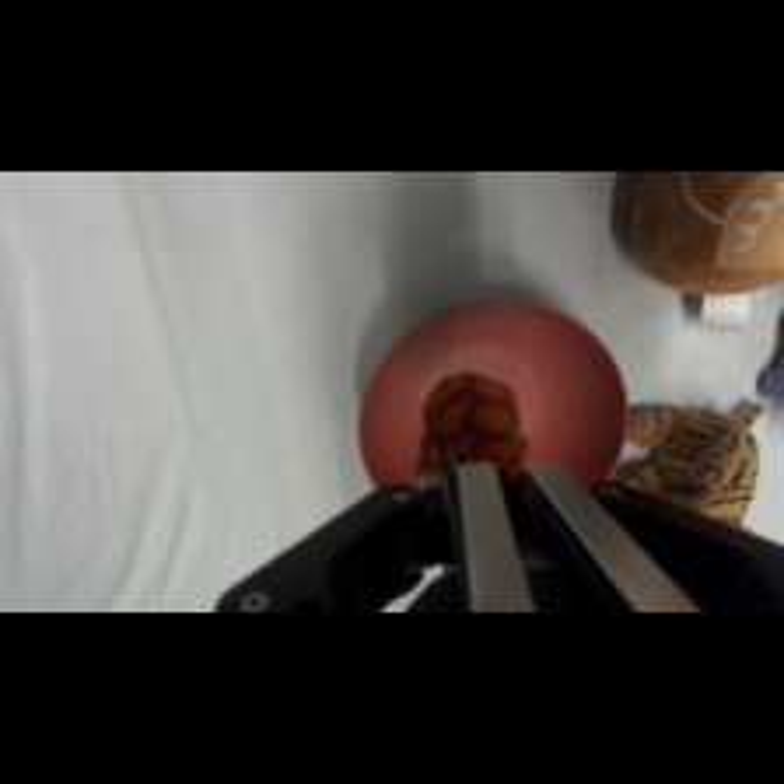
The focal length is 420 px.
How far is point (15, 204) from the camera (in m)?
0.295
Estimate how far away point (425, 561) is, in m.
0.113
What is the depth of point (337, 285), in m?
0.309
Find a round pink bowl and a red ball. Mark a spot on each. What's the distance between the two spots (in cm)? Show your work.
Round pink bowl: at (565, 376), depth ≈ 30.4 cm
Red ball: at (474, 418), depth ≈ 14.0 cm
Difference in the image plane ≈ 9.9 cm
Depth difference = 30.4 − 14.0 = 16.4 cm
Distance = √(difference in the image plane² + depth difference²) = √(9.9² + 16.4²) = 19.2 cm
